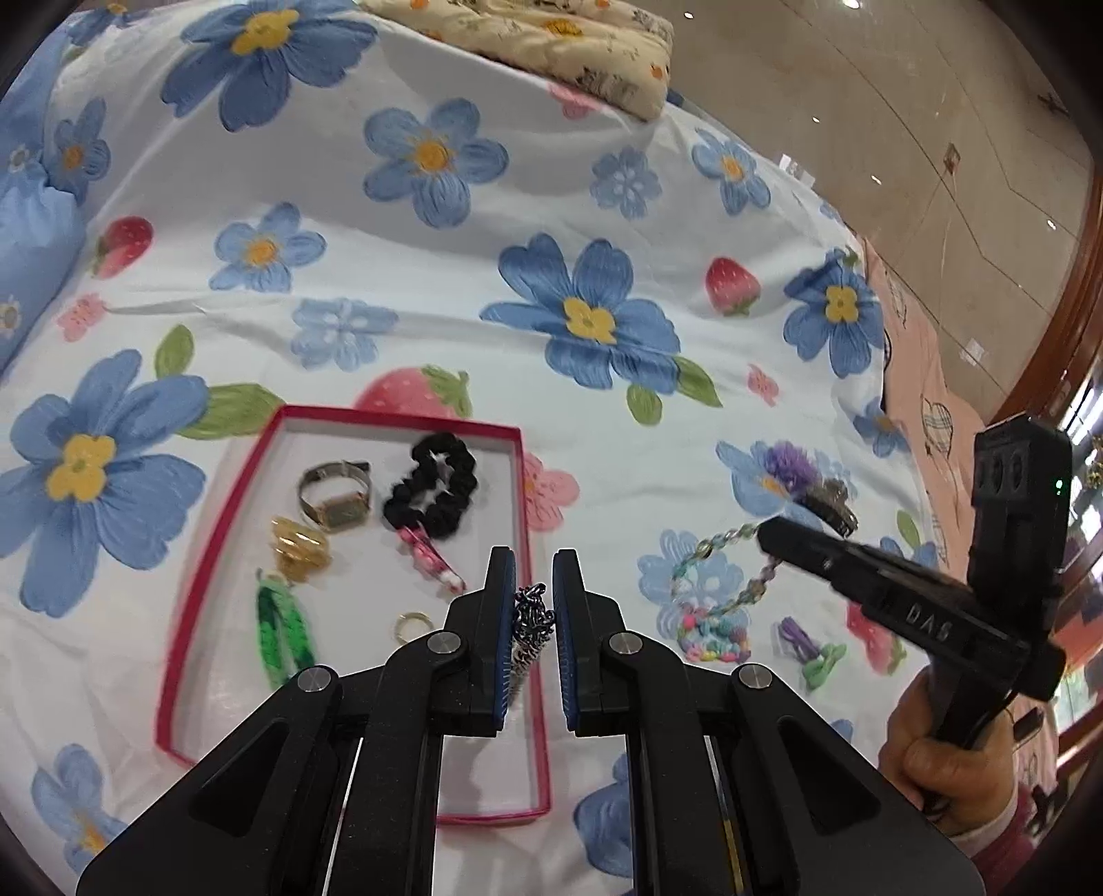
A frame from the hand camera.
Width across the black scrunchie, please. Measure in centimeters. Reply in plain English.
I'd estimate 5 cm.
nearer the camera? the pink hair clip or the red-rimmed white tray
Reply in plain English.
Pretty sure it's the red-rimmed white tray.
